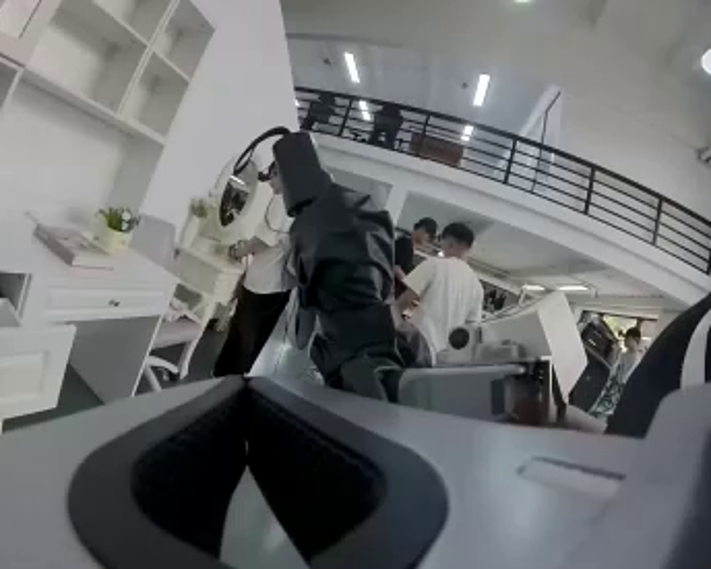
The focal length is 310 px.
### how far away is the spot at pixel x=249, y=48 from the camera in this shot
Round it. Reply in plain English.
It's roughly 1.7 m from the lens.

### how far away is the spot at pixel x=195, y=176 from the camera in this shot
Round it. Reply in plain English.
It's roughly 1.8 m from the lens.

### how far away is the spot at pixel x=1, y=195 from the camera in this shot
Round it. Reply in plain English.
It's roughly 0.6 m from the lens.

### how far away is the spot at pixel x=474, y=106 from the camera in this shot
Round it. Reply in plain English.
It's roughly 5.4 m from the lens.

